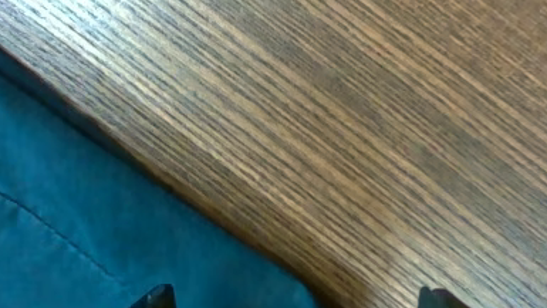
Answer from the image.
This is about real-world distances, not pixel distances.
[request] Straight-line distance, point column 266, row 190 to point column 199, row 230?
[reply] Around 2 cm
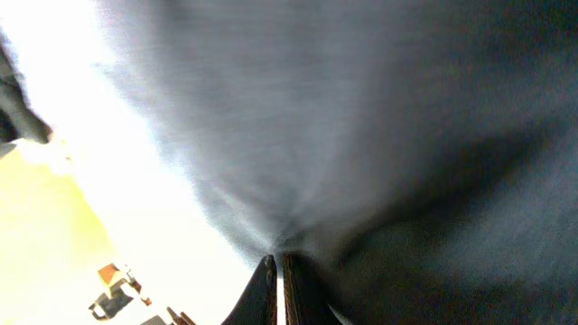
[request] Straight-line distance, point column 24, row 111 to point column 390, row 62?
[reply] Around 35 cm
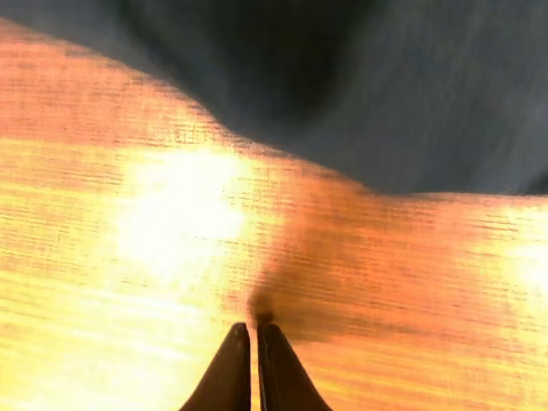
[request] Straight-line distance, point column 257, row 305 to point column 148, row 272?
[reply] Around 3 cm
